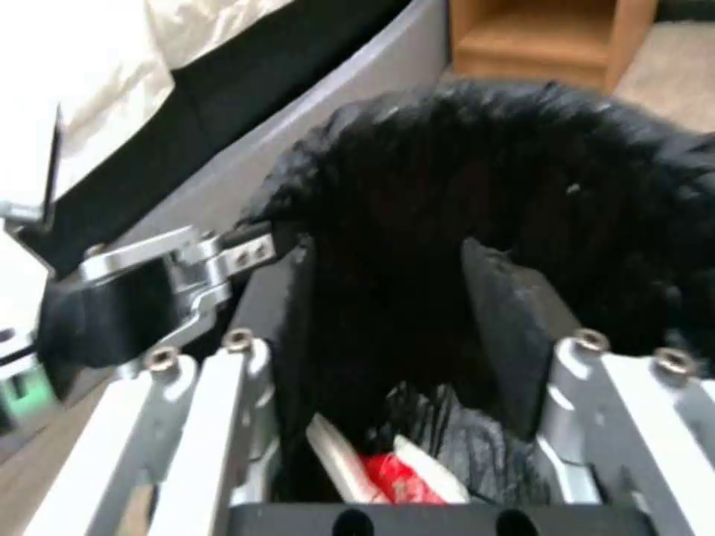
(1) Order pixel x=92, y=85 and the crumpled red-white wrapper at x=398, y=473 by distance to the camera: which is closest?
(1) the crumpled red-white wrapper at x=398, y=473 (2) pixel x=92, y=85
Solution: (1) the crumpled red-white wrapper at x=398, y=473
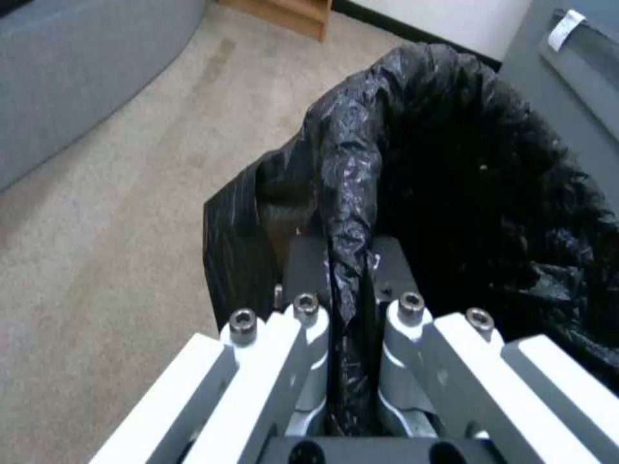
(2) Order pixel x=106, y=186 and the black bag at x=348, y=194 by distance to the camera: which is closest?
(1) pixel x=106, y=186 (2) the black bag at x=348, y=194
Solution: (2) the black bag at x=348, y=194
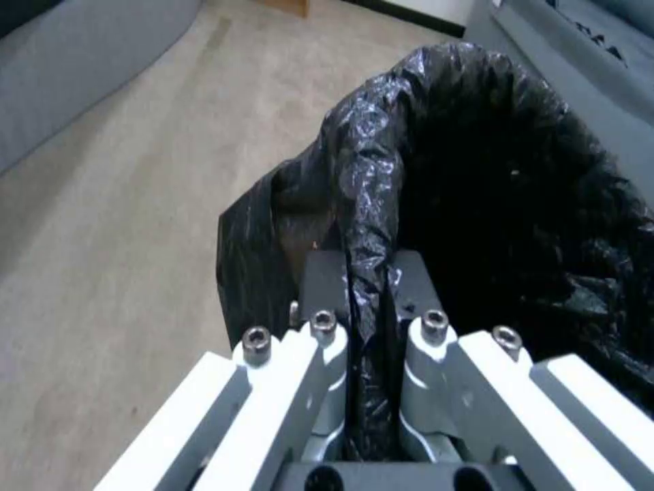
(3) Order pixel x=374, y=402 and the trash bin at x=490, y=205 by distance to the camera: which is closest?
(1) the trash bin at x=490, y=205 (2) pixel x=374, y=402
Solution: (2) pixel x=374, y=402
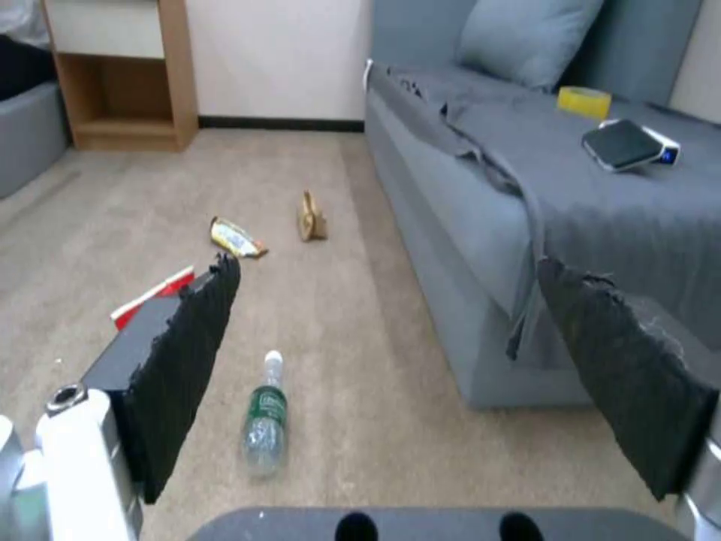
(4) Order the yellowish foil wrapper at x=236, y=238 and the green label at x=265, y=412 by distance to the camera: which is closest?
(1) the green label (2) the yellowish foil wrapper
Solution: (1) the green label
